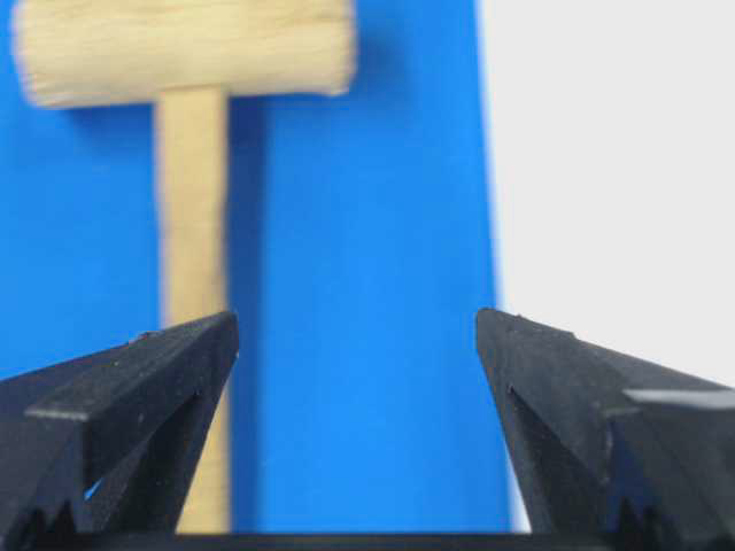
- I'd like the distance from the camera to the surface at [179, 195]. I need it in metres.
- 0.276 m
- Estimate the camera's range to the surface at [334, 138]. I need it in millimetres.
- 297 mm
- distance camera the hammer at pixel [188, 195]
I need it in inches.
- 10.9 in
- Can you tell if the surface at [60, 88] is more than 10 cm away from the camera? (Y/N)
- Y
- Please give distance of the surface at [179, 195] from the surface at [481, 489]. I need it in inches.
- 6.0 in
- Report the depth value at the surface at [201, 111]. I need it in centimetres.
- 28.5 cm
